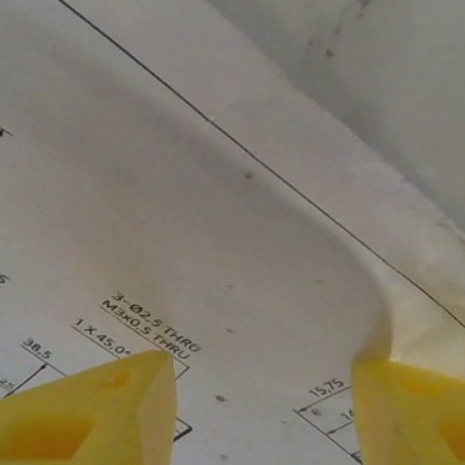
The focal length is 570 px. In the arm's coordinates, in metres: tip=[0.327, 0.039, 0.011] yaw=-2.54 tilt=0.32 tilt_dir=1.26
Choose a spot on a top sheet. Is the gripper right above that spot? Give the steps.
Top sheet: pixel (163, 171)
Where the gripper would land: (270, 376)
Offset right in the image ~ -0.014 m
Offset up in the image ~ 0.040 m
Image right, in the arm's axes = (cos(yaw), sin(yaw)) = (cos(-2.54), sin(-2.54)) = (-0.824, -0.566)
Image up, in the arm's axes = (-sin(yaw), cos(yaw)) = (0.566, -0.824)
Move = offset right * image right + offset up * image up = -0.014 * (-0.824, -0.566) + 0.040 * (0.566, -0.824) = (0.034, -0.025) m
New position = tip + move = (0.327, 0.039) + (0.034, -0.025) = (0.361, 0.014) m
Distance to move = sqrt(0.034**2 + (-0.025)**2) = 0.042 m
Lined up (within 0.02 m)? 0.042 >= 0.02, so no
